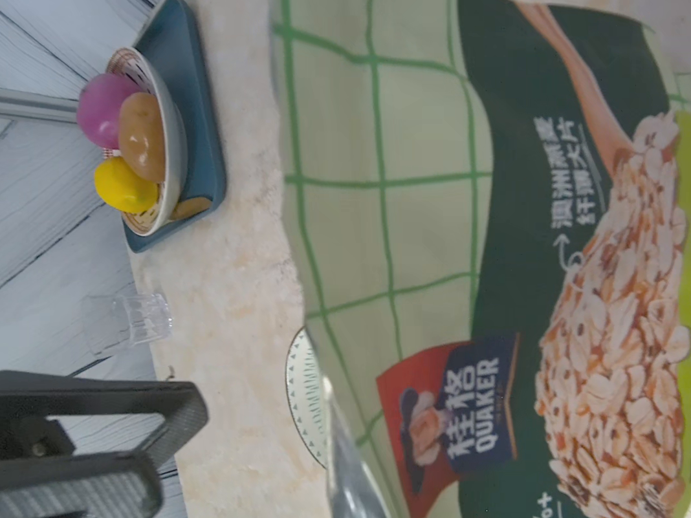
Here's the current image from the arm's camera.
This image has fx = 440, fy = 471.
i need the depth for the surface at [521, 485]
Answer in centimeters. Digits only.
10.7
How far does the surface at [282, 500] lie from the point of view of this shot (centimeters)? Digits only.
52.0
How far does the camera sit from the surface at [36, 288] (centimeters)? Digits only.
72.5
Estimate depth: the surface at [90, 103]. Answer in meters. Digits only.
0.536
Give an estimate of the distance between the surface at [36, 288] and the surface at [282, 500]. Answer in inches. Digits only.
19.0
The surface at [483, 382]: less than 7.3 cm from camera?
nope
